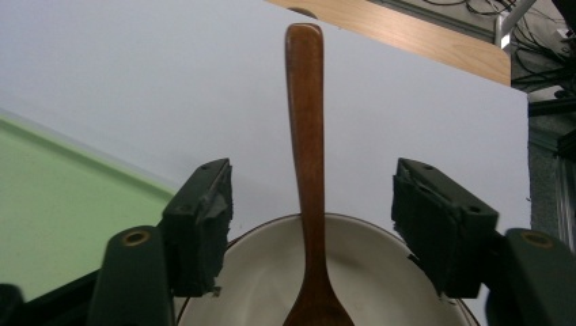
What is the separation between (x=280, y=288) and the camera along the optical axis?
0.153m

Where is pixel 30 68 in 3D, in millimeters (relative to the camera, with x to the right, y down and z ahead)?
(-210, -77, 240)

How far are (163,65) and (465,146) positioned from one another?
0.885ft

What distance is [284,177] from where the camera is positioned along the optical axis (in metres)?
0.218

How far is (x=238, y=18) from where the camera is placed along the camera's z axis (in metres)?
0.299

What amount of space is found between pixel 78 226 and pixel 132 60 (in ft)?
0.489

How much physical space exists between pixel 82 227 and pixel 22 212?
0.127 ft

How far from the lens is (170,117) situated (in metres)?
0.232

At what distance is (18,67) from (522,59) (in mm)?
1792

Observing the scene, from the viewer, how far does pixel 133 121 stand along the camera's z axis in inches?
8.92

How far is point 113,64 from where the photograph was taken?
25.2 cm

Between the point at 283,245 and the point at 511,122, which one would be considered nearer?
the point at 283,245

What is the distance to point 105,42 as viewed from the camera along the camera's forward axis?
263 mm

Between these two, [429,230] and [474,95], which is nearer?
[429,230]

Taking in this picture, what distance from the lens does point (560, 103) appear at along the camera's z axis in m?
1.060

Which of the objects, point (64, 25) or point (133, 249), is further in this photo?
point (64, 25)

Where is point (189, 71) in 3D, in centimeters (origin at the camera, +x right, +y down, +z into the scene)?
(-8.6, -8.0, 25.8)

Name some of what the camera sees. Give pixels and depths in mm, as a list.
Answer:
- wooden spoon (306, 136): 123 mm
- white bowl (367, 265): 141 mm
